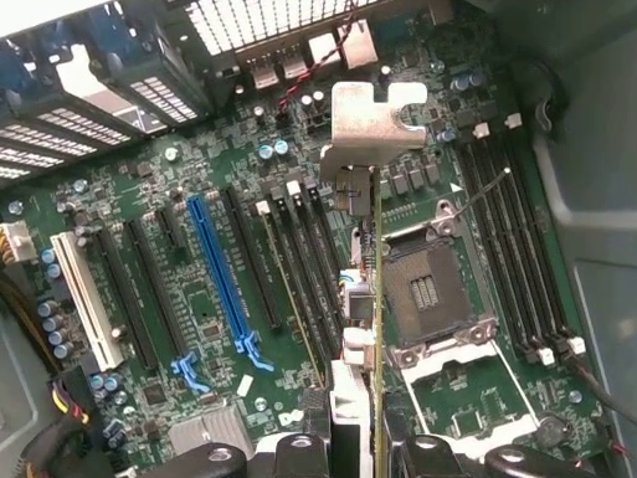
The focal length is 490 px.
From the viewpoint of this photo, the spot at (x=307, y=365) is 0.306 m away.
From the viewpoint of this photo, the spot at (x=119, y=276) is 0.297 m away.
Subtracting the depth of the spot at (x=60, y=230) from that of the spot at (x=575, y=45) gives -0.060 m.
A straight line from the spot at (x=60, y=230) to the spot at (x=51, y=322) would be 0.056 m long.
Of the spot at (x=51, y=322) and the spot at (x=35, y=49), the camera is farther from the spot at (x=51, y=322).
